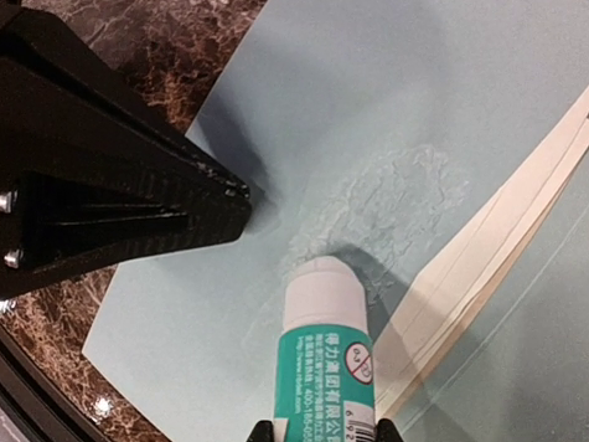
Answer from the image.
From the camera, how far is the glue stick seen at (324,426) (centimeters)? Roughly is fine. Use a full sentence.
Looking through the camera, the glue stick seen at (324,426) is about 8 cm away.
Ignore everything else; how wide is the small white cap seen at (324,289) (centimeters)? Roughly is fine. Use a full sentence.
The estimated width of the small white cap seen at (324,289) is 2 cm.
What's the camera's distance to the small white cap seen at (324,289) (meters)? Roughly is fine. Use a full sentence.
The depth of the small white cap seen at (324,289) is 0.10 m.
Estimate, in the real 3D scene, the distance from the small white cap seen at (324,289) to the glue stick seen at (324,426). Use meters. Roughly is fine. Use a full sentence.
A string stretched from the small white cap seen at (324,289) to the glue stick seen at (324,426) would measure 0.03 m.
